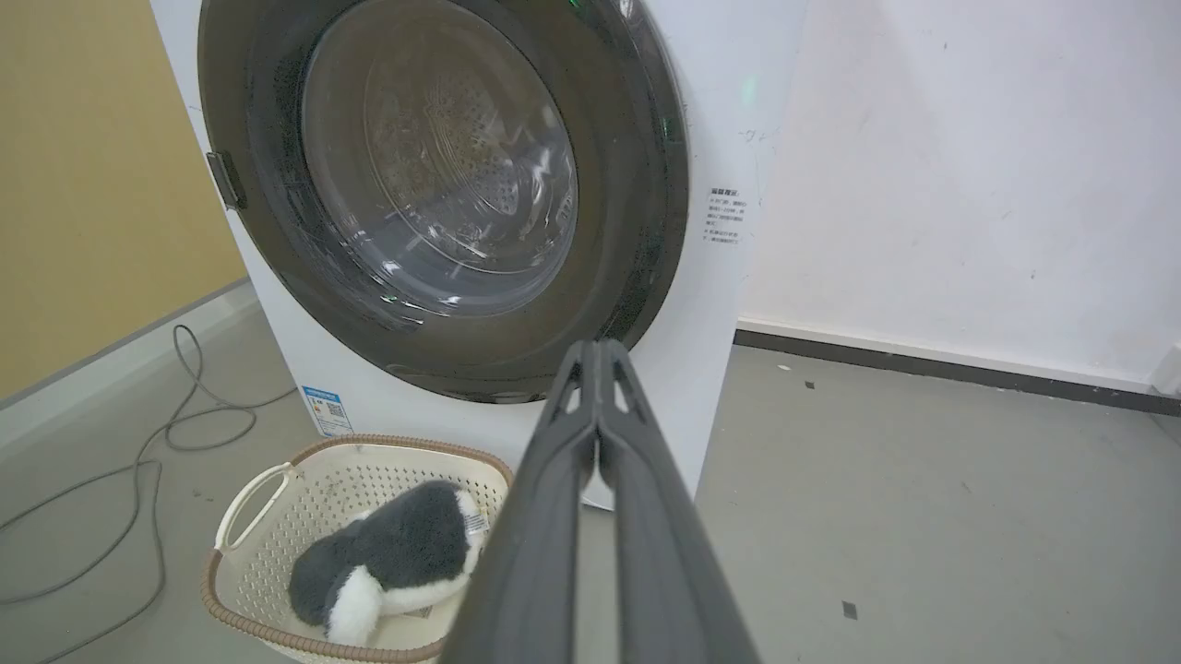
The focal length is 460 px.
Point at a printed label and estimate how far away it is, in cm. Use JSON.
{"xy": [727, 206], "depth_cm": 38.3}
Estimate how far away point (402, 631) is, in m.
0.52
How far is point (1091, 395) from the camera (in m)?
0.91
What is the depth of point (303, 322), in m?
0.62
